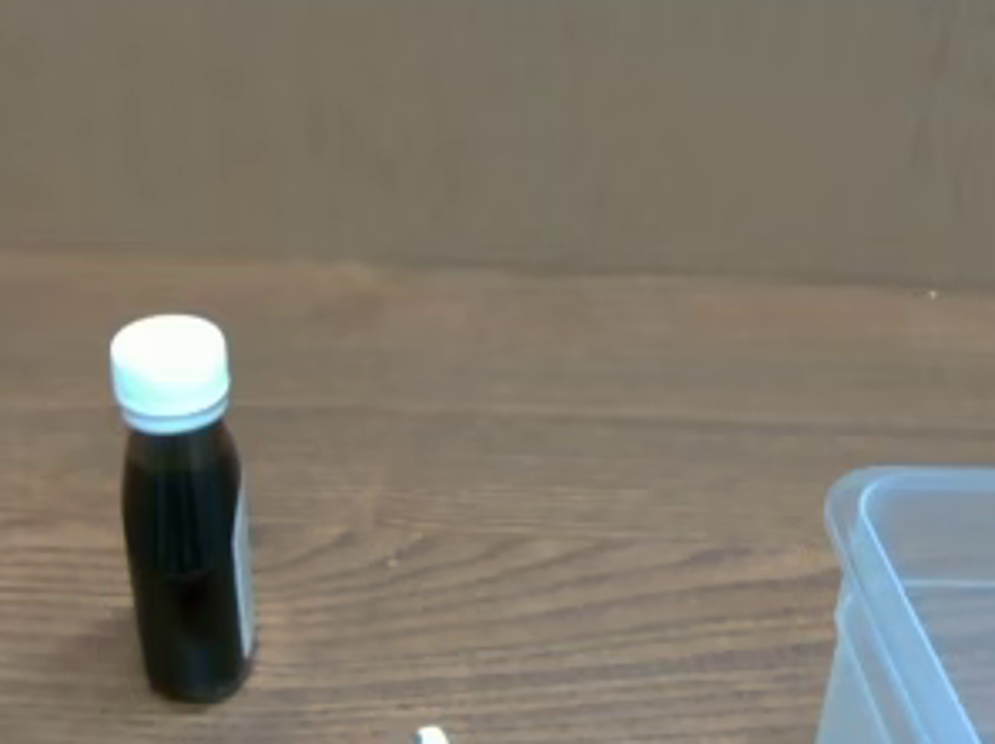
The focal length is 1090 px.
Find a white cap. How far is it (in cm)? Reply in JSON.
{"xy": [165, 346], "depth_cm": 28.5}
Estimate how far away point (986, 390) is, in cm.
52.0
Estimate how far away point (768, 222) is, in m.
0.607
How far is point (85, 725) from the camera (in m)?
0.317
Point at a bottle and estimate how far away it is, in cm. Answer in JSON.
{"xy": [189, 551], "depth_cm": 29.8}
